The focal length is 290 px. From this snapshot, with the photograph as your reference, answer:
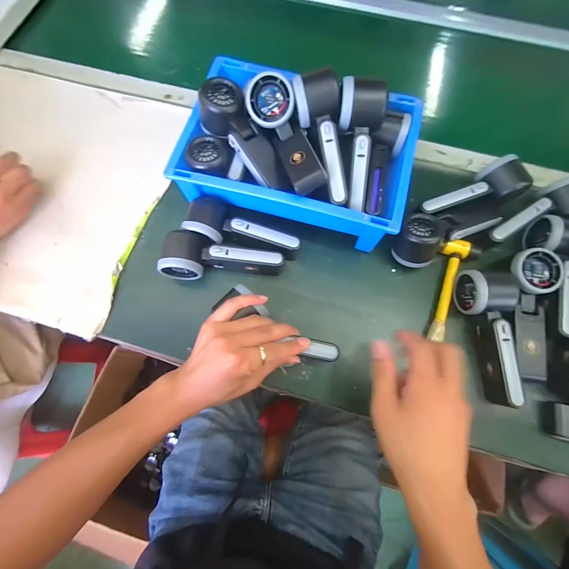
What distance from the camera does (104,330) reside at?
405mm

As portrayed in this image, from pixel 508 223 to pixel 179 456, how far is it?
64.3cm

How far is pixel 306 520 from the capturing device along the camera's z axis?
452 mm

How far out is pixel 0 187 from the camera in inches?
15.78

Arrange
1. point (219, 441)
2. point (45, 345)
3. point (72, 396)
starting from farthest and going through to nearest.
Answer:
point (72, 396) > point (45, 345) > point (219, 441)

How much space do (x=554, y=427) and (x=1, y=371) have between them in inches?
34.64

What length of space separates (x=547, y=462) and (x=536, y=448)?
0.060ft

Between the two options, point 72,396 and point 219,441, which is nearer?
point 219,441

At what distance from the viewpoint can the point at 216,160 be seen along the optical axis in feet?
1.284

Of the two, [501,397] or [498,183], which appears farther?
[498,183]

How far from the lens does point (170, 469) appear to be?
508 mm

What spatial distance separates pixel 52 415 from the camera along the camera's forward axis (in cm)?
101.0

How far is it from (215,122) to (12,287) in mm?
359

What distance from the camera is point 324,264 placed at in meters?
0.434

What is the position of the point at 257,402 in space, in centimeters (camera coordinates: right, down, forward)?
(-5.8, 25.6, 63.7)

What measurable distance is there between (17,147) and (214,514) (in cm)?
63.6

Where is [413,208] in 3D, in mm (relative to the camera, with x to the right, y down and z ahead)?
(200, -118, 454)

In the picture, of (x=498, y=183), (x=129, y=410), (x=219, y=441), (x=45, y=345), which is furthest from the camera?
(x=45, y=345)

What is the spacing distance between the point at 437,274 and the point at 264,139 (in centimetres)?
30.6

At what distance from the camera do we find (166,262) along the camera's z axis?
0.390 meters

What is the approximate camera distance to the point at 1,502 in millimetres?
264

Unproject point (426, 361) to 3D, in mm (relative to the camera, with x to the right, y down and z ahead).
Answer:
(134, 73, 276)

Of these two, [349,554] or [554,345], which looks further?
[349,554]
